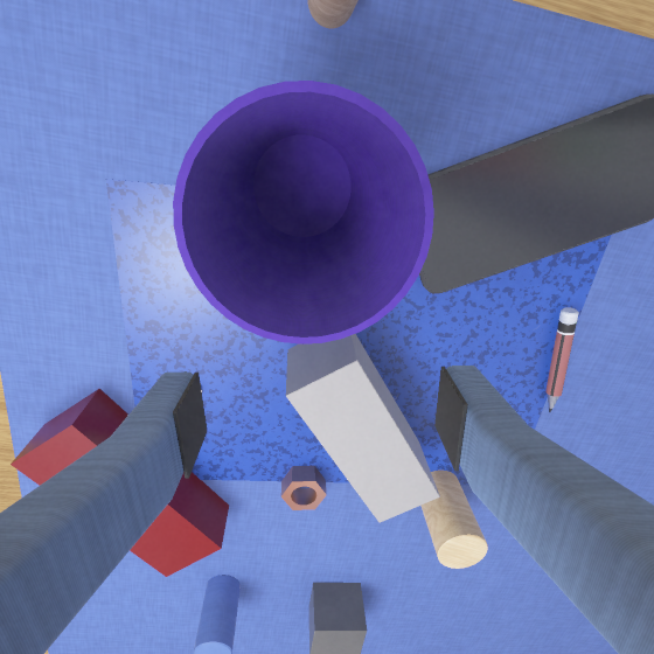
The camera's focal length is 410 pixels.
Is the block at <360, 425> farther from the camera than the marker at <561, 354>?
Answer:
no
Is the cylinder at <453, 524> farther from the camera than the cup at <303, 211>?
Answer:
yes
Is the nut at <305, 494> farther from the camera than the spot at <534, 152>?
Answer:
yes
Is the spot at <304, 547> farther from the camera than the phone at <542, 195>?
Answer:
yes
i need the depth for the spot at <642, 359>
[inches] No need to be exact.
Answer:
about 13 inches
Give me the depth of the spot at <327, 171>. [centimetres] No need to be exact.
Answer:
about 24 centimetres
